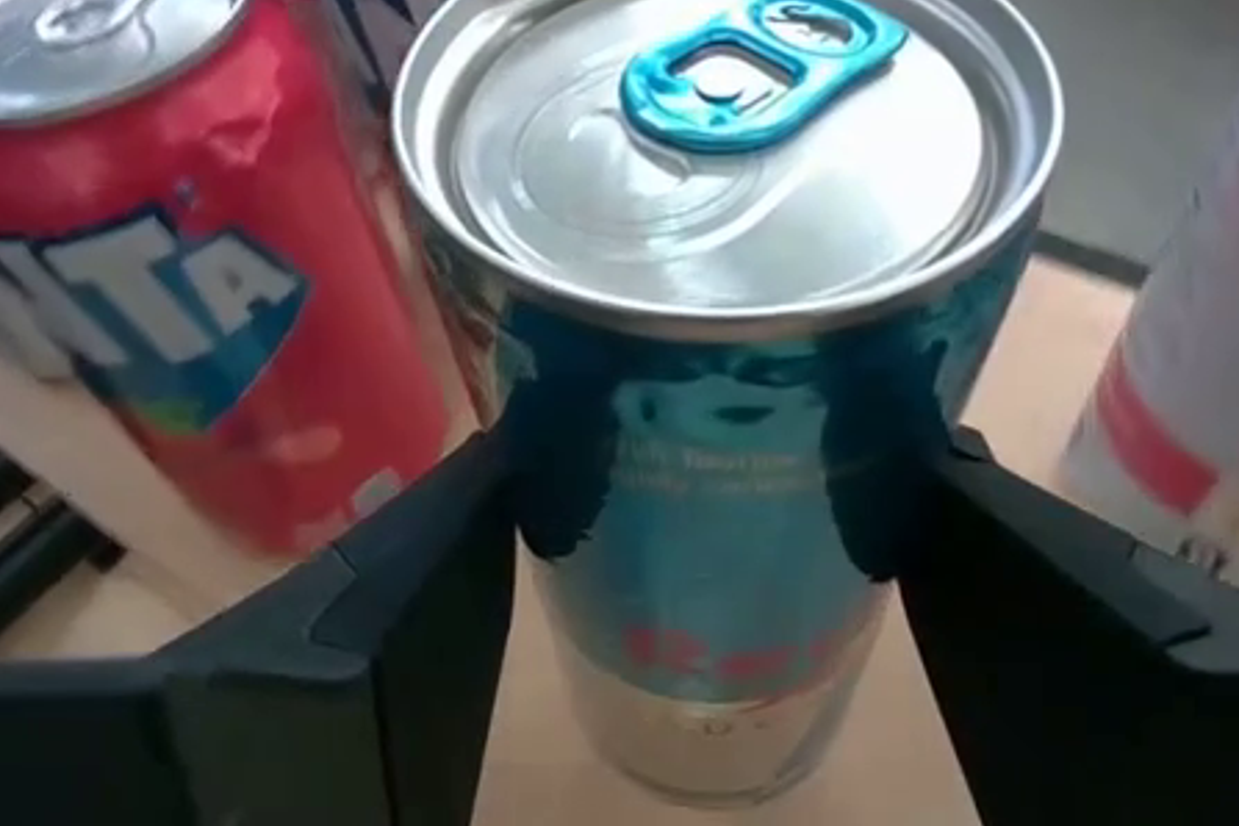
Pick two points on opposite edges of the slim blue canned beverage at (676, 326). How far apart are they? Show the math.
Real size ~ 5.1 cm
Opposite edges: (419, 223), (941, 432)
Size in the image = sqrt((941 - 419)**2 + (432 - 223)**2) = 562 px
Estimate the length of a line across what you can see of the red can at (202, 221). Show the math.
Real size ~ 5.6 cm
Opposite edges: (53, 331), (334, 124)
Size in the image = sqrt((334 - 53)**2 + (331 - 124)**2) = 349 px
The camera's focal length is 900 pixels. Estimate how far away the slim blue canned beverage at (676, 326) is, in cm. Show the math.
Distance from the camera = focal length * real size / size in the image = 900 * 5.1 / 562 = 8.2 cm
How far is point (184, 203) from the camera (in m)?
0.13
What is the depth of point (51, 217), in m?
0.13
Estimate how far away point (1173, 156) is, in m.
1.76
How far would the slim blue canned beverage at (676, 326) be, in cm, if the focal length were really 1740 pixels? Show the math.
Distance from the camera = focal length * real size / size in the image = 1740 * 5.1 / 562 = 15.8 cm
